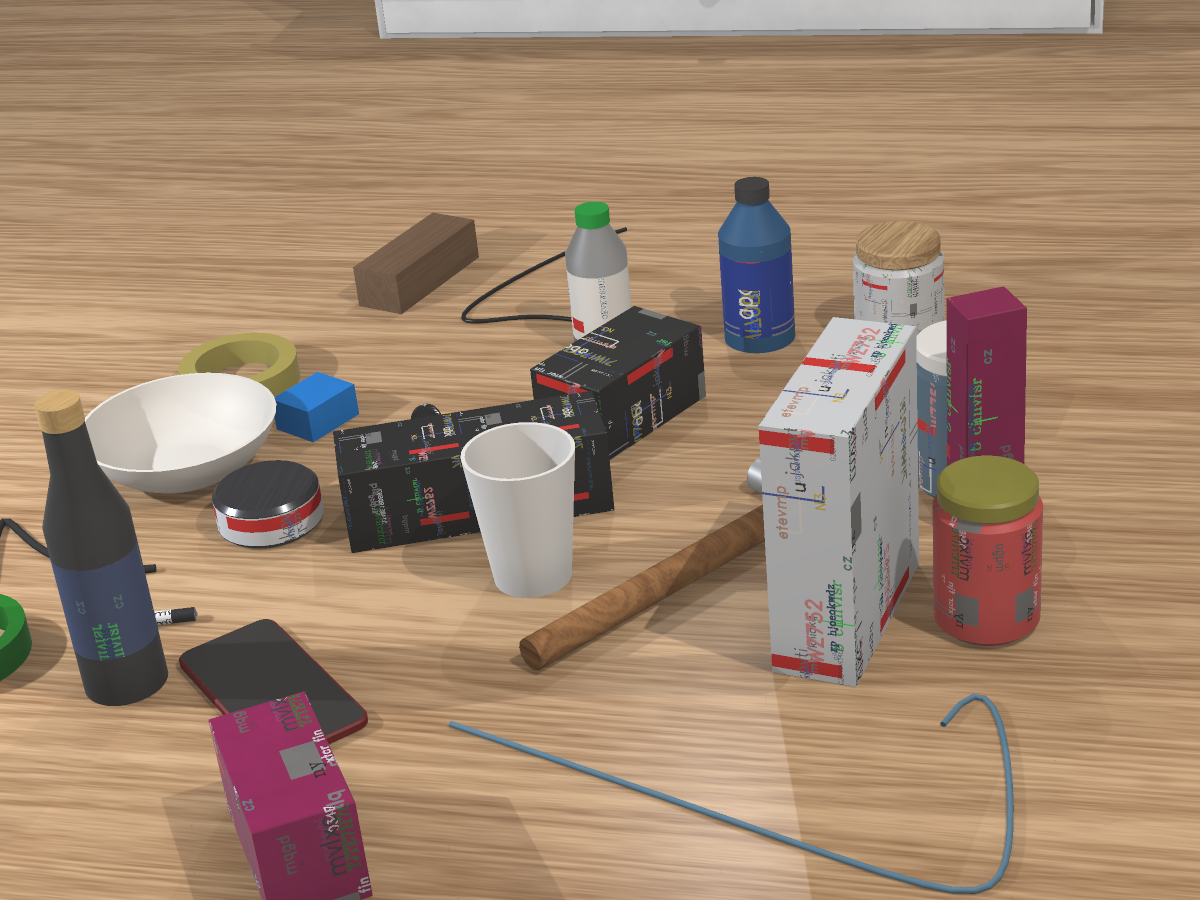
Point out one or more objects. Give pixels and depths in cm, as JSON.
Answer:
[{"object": "jar", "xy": [987, 550], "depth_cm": 140.7}, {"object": "cup", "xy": [524, 506], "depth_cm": 150.3}]

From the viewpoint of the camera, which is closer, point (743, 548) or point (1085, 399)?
point (743, 548)

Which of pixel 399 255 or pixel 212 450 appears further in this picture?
pixel 399 255

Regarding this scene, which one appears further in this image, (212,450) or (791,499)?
(212,450)

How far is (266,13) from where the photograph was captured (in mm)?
2817

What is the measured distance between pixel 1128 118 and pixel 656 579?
1.001m

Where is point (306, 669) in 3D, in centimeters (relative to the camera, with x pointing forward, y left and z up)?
(148.6, 20.8, -15.6)

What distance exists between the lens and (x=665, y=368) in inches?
68.51

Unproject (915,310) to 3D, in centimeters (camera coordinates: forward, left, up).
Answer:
(179.6, -27.0, 12.0)

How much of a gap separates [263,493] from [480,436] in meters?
0.209

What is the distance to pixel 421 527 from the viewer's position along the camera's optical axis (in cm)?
162.7

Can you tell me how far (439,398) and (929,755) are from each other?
2.107ft

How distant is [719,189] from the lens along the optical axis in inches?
85.67

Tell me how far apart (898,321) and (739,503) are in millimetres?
264

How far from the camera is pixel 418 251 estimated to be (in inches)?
79.06

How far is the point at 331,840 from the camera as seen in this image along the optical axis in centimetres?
125.6

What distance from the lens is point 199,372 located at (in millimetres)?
1893

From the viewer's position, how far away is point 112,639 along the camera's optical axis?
4.771 feet
